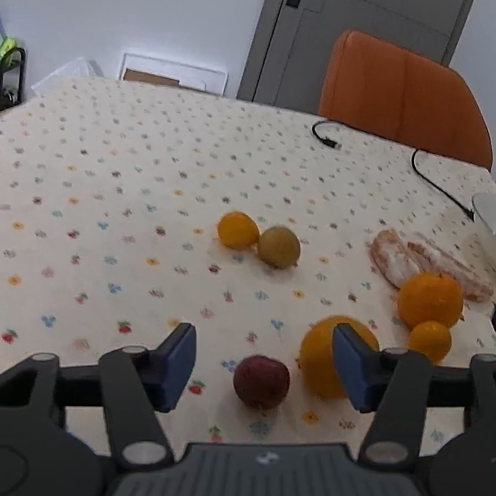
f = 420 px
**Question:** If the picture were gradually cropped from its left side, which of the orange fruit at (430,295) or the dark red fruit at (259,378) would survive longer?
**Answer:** The orange fruit.

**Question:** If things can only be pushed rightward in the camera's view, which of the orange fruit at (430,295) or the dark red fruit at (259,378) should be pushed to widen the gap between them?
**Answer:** The orange fruit.

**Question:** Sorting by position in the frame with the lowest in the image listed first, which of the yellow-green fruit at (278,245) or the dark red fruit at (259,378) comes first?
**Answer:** The dark red fruit.

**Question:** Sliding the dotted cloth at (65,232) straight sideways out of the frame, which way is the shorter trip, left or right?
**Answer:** Left.

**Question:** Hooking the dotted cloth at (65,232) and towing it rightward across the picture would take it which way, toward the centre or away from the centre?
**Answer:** Toward the centre.

